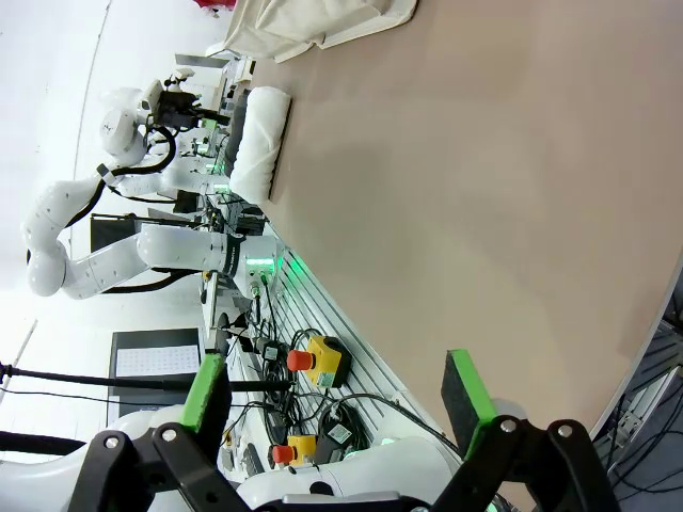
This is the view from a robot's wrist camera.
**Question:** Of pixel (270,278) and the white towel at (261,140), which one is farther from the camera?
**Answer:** It would be pixel (270,278).

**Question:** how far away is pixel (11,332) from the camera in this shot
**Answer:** 292.7 cm.

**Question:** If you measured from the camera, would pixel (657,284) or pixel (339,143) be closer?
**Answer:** Pixel (657,284) sits closer.

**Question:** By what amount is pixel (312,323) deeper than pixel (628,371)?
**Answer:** Close to 70.5 cm.

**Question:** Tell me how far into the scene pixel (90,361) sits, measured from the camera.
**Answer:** Its depth is about 308.7 cm.

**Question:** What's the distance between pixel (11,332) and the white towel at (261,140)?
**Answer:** Approximately 412.6 cm.

